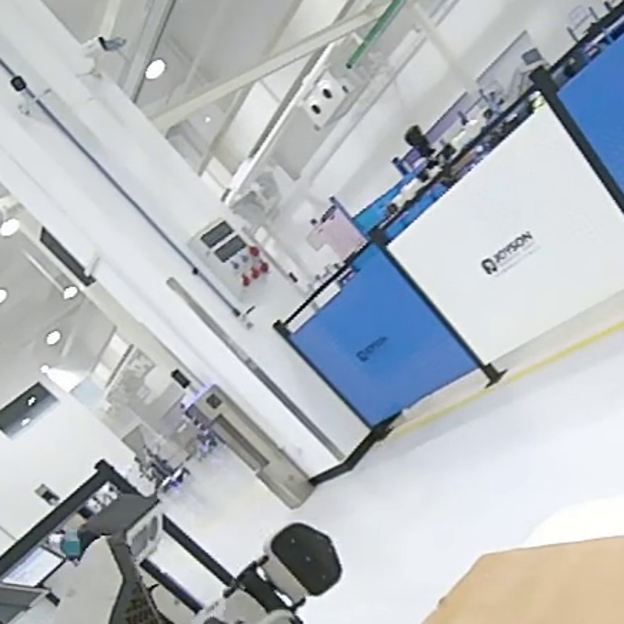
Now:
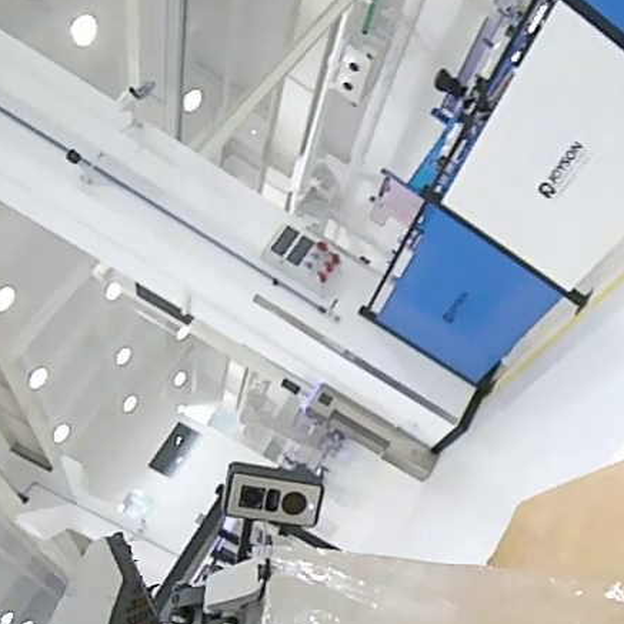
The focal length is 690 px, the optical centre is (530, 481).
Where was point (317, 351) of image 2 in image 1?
[219, 352]
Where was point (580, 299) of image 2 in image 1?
[493, 374]
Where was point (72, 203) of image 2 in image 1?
[0, 128]
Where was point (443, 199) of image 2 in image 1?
[389, 244]
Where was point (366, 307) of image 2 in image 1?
[281, 323]
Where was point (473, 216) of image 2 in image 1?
[413, 268]
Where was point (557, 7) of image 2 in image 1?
[541, 109]
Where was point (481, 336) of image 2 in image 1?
[389, 382]
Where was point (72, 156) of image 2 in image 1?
[16, 82]
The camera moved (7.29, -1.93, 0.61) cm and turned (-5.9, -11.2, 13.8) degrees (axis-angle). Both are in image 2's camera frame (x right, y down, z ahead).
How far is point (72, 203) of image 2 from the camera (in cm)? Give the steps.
Same point in image 1: (0, 128)
Lens distortion: too large to triangulate
Estimated depth ≈ 377.7 cm
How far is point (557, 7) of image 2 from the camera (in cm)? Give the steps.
Same point in image 1: (541, 109)
Lens distortion: too large to triangulate
Estimated depth ≈ 285.6 cm
